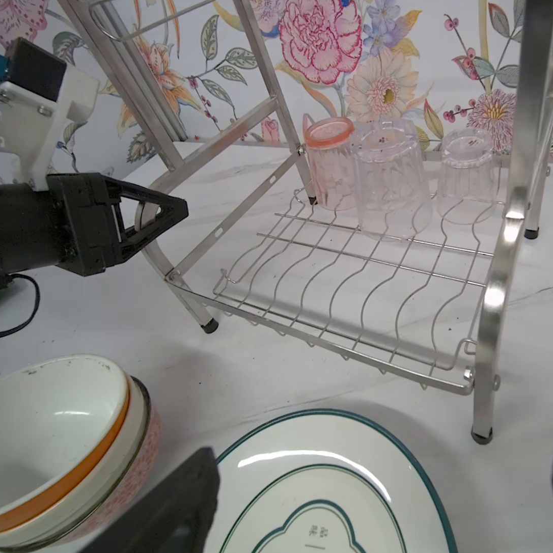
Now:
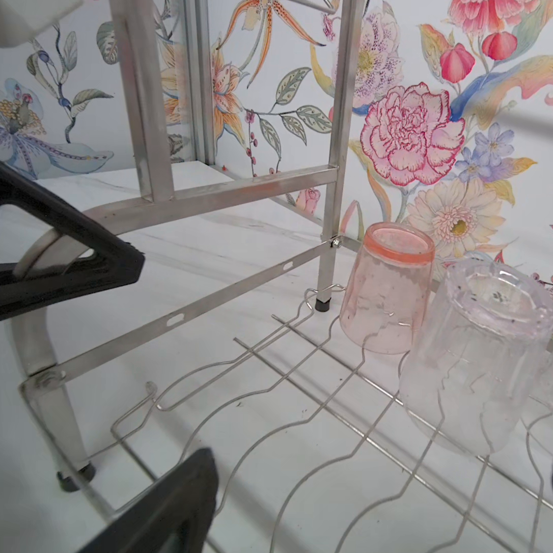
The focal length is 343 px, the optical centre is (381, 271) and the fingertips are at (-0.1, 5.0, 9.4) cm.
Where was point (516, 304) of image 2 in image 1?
[392, 139]
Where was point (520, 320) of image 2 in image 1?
[390, 147]
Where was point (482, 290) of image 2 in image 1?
[371, 141]
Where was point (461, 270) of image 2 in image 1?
[360, 133]
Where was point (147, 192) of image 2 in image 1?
[170, 166]
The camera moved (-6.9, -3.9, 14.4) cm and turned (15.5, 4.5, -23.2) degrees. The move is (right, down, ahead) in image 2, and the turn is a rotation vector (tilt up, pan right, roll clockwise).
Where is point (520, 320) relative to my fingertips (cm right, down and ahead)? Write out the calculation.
Same point in image 1: (390, 147)
Lens distortion: small
Corrected for the turn = (390, 147) rotated by (-15.5, -4.5, 23.2) degrees = (391, 250)
Shift in x = 391 − 520 = -129 px
Pixels from centre = 391 − 381 = 10 px
Depth = (focal length × move right − pixels from centre × move ahead) / shift = (343 × (-6.9) − 10 × 14.4) / (-129) = (-2366.7 − 144) / (-129) = -2510.7 / (-129) = 19.5 cm
Right of the camera ≈ 7.9 cm
Down from the camera ≈ 2.6 cm
From the fingertips = (right, down, depth) − fingertips = (7.9, 2.6, 19.5) − (-0.1, 5.0, 9.4) = (8.0, -2.4, 10.1) cm
Between the fingers? no
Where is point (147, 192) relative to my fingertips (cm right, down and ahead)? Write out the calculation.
Same point in image 1: (170, 166)
Lens distortion: small, but non-square pixels can throw off triangulation
Depth by eye ≈ 18.6 cm
Right of the camera ≈ -12.7 cm
Down from the camera ≈ -4.0 cm
From the fingertips = (right, down, depth) − fingertips = (-12.7, -4.0, 18.6) − (-0.1, 5.0, 9.4) = (-12.6, -9.0, 9.2) cm
Between the fingers? no
